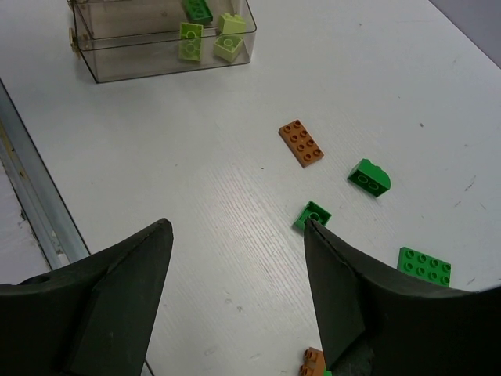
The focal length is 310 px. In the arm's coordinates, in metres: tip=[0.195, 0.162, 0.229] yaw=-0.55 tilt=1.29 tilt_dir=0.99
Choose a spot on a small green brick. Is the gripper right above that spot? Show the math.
Small green brick: at (230, 23)
Where the gripper would land: (219, 281)
Error right in the picture ≈ -0.005 m, ignoring height (the point only appears right of the landing spot because of the viewpoint)
Error up in the picture ≈ 0.347 m
Picture right, in the arm's axes = (cos(yaw), sin(yaw)) = (cos(-0.55), sin(-0.55)) = (0.853, -0.523)
Picture up, in the arm's axes = (-sin(yaw), cos(yaw)) = (0.523, 0.853)
Move = error right × picture right + error up × picture up = -0.005 × (0.853, -0.523) + 0.347 × (0.523, 0.853) = (0.177, 0.299) m
New position = tip + move = (0.195, 0.162) + (0.177, 0.299) = (0.372, 0.461) m
Length of the move = √(0.177² + 0.299²) = 0.347 m
Lined up (within 0.02 m)? 0.347 ≥ 0.02, so no
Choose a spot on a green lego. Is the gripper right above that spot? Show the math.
Green lego: at (416, 264)
Where the gripper would land: (219, 281)
Error right in the picture ≈ 0.239 m
Error up in the picture ≈ 0.025 m
Picture right, in the arm's axes = (cos(yaw), sin(yaw)) = (cos(-0.55), sin(-0.55)) = (0.853, -0.523)
Picture up, in the arm's axes = (-sin(yaw), cos(yaw)) = (0.523, 0.853)
Move = error right × picture right + error up × picture up = 0.239 × (0.853, -0.523) + 0.025 × (0.523, 0.853) = (0.217, -0.104) m
New position = tip + move = (0.195, 0.162) + (0.217, -0.104) = (0.412, 0.058) m
Length of the move = √(0.217² + (-0.104)²) = 0.241 m
Lined up (within 0.02 m)? 0.241 ≥ 0.02, so no
